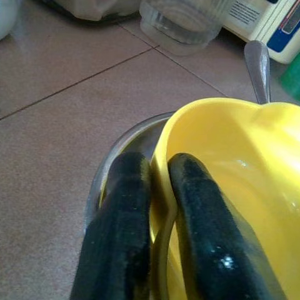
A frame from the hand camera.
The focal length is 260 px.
Q1. I want to know how far the spot at (267, 261) is from the camera.
[A] 3 cm
[B] 6 cm
A1. [B]

Q2. I want to know how far the spot at (132, 140) is from the camera.
[A] 17 cm
[B] 9 cm
A2. [A]

Q3. I want to know how far the spot at (33, 48) is from the camera.
[A] 46 cm
[B] 21 cm
[C] 67 cm
[D] 31 cm
A3. [B]

Q4. I want to know how far the spot at (15, 27) is from the camera.
[A] 10 cm
[B] 22 cm
[C] 5 cm
A4. [B]

